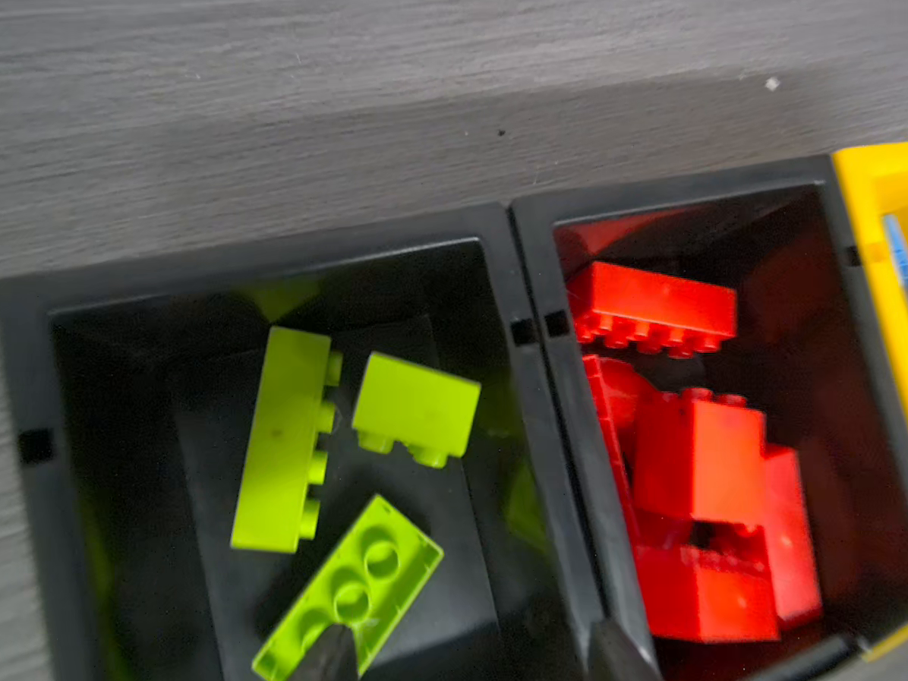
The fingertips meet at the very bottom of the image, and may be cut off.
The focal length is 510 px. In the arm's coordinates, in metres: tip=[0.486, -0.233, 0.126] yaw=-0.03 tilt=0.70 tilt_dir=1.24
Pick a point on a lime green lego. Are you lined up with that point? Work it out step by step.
Lime green lego: at (370, 579)
Going straight down, the gripper lands at: (399, 572)
Gap right in the image ≈ -0.010 m
Gap up in the image ≈ -0.002 m
Image right, in the arm's axes = (cos(yaw), sin(yaw)) = (cos(-0.03), sin(-0.03)) = (1.000, -0.030)
Image up, in the arm's axes = (-sin(yaw), cos(yaw)) = (0.030, 1.000)
Move = gap right × image right + gap up × image up = -0.010 × (1.000, -0.030) + (-0.002) × (0.030, 1.000) = (-0.010, -0.002) m
New position = tip + move = (0.486, -0.233) + (-0.010, -0.002) = (0.476, -0.235) m
Length of the move = √((-0.010)² + (-0.002)²) = 0.010 m
Lined up (within 0.02 m)? 0.010 < 0.02, so yes
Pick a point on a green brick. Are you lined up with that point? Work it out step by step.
Green brick: at (415, 401)
Going straight down, the gripper lands at: (399, 572)
Gap right in the image ≈ -0.002 m
Gap up in the image ≈ 0.050 m
Image right, in the arm's axes = (cos(yaw), sin(yaw)) = (cos(-0.03), sin(-0.03)) = (1.000, -0.030)
Image up, in the arm's axes = (-sin(yaw), cos(yaw)) = (0.030, 1.000)
Move = gap right × image right + gap up × image up = -0.002 × (1.000, -0.030) + 0.050 × (0.030, 1.000) = (-0.001, 0.050) m
New position = tip + move = (0.486, -0.233) + (-0.001, 0.050) = (0.485, -0.183) m
Length of the move = √((-0.001)² + 0.050²) = 0.050 m
Lined up (within 0.02 m)? 0.050 ≥ 0.02, so no
